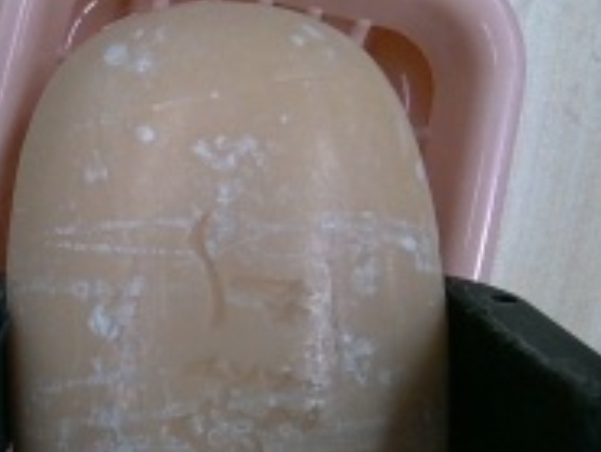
The estimated depth of the peach soap bar at (x=225, y=330) from the camera is 0.074 m.
Measured from the camera, the pink soap dish at (x=488, y=43) is 0.122 m away.
Depth comparison of the point at (x=232, y=56) and the point at (x=453, y=92): the farther is the point at (x=453, y=92).
The image puts the point at (x=589, y=313) at a depth of 0.158 m.
